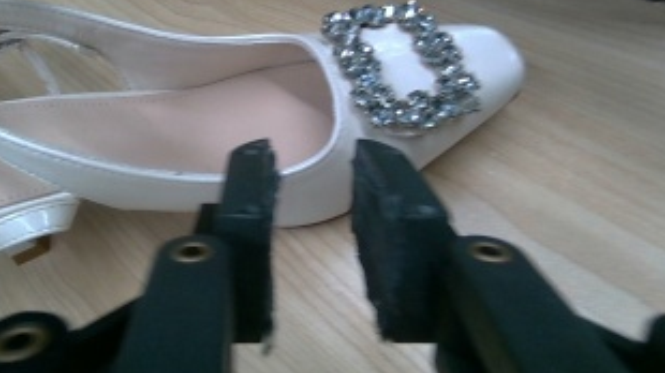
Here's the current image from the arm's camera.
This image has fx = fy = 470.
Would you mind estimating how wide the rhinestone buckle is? Probably around 3.6 centimetres.
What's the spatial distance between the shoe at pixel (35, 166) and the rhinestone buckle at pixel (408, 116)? I get 11.6 centimetres.
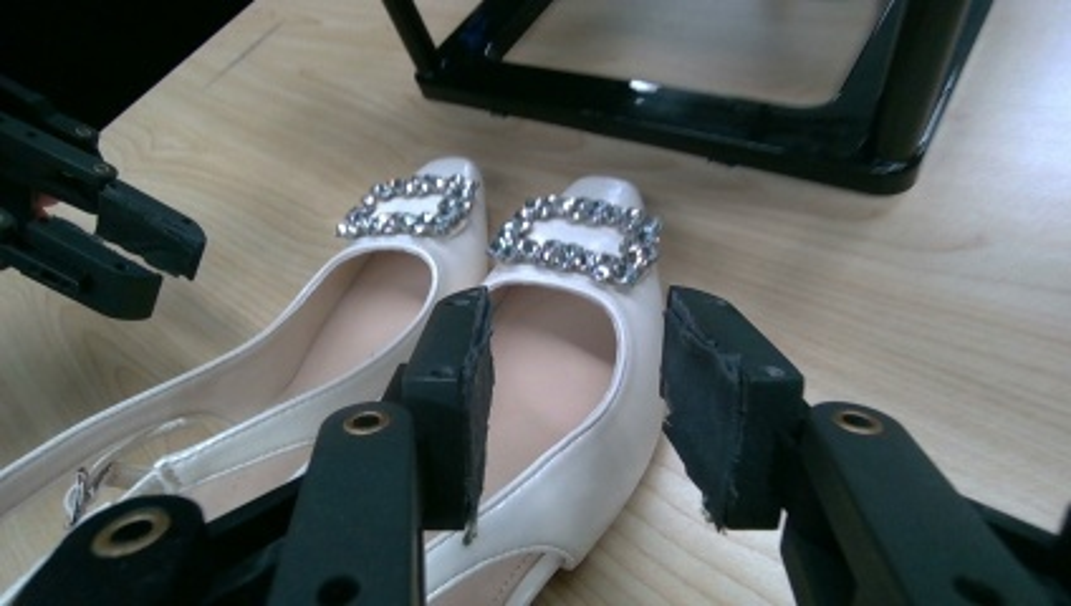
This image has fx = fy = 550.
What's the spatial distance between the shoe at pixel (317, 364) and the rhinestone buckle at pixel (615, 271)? I get 13.5 centimetres.
